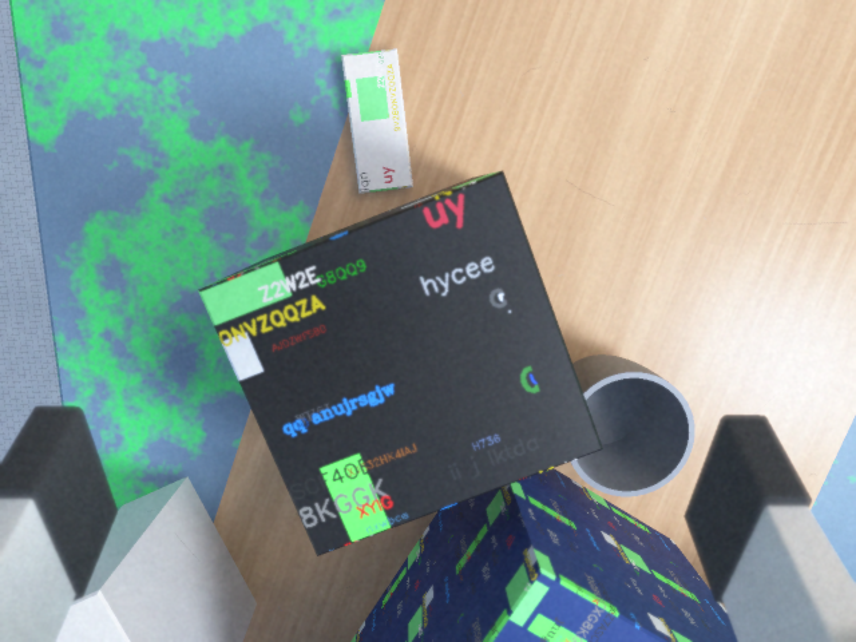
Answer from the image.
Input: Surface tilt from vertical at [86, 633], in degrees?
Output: 90 degrees.
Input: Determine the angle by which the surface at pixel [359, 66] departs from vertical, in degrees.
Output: 90 degrees.
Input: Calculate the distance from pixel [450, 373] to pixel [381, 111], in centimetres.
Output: 12 cm.
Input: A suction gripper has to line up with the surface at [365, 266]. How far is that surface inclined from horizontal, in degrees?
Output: 0 degrees.
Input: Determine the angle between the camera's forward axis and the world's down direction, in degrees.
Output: 10 degrees.
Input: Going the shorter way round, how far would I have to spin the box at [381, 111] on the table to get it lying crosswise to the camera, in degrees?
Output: 83 degrees.
